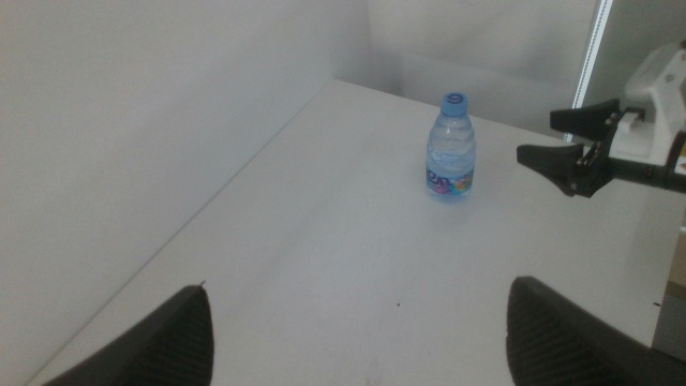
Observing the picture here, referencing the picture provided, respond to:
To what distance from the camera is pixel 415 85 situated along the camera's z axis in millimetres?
1025

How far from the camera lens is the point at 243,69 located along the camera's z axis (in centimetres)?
73.4

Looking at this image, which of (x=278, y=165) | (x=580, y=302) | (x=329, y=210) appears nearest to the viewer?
(x=580, y=302)

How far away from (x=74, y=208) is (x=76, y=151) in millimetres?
70

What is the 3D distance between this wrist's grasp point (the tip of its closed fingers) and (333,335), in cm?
50.1

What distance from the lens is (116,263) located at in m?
0.65

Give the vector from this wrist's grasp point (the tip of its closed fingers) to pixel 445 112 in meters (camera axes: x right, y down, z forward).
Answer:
(0.117, -0.127, 0.454)

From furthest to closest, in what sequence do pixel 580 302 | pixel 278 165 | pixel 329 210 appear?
pixel 278 165, pixel 329 210, pixel 580 302

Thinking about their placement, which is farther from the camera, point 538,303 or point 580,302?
point 580,302

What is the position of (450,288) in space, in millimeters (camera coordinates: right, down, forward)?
(135, 119, 606)

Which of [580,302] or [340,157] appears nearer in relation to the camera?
[580,302]

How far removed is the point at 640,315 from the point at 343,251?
36.2 centimetres

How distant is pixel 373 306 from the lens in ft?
2.01

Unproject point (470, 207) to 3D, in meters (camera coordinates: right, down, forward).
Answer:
(0.180, 0.020, 0.685)

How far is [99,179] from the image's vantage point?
58.9 cm

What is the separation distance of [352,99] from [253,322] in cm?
45.9

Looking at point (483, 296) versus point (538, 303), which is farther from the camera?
point (483, 296)

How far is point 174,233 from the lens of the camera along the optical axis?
724mm

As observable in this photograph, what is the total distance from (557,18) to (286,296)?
23.73 inches

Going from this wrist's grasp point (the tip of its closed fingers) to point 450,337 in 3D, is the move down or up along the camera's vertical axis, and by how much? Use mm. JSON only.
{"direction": "down", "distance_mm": 136}

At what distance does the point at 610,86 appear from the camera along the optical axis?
2.660 ft

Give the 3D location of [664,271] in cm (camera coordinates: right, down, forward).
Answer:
(38.2, 9.3, 57.9)

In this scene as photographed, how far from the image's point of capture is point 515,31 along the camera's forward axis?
0.83m

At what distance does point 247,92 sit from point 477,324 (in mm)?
474

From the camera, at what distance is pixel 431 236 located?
26.09 inches

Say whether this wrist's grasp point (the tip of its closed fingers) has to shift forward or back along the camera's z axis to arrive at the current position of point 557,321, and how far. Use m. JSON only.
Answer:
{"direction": "back", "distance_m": 0.025}

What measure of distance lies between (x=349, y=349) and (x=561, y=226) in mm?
319
